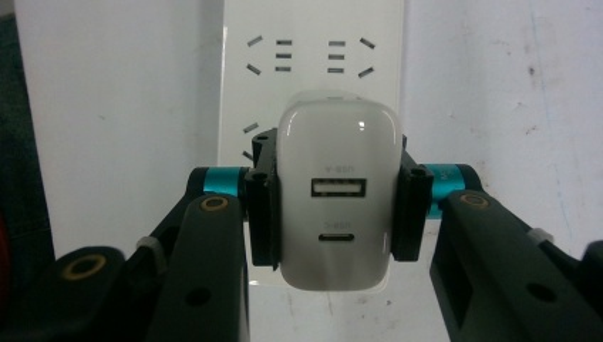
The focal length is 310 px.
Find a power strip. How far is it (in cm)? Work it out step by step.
Location: (315, 44)
Opposite edges: (222, 83), (400, 83)
Size in pixels = 400 - 222 = 178 px
Physical size ≈ 8.5 cm
Distance = focal length · physical size / size in pixels = 310 · 8.5 / 178 = 14.8 cm
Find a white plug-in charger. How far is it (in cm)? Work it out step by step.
Location: (340, 131)
Opposite edges: (282, 191), (394, 191)
Size in pixels = 394 - 282 = 112 px
Physical size ≈ 3.3 cm
Distance = focal length · physical size / size in pixels = 310 · 3.3 / 112 = 9.1 cm
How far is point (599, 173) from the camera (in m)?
0.166
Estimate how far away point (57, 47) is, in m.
0.189
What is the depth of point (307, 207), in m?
0.092
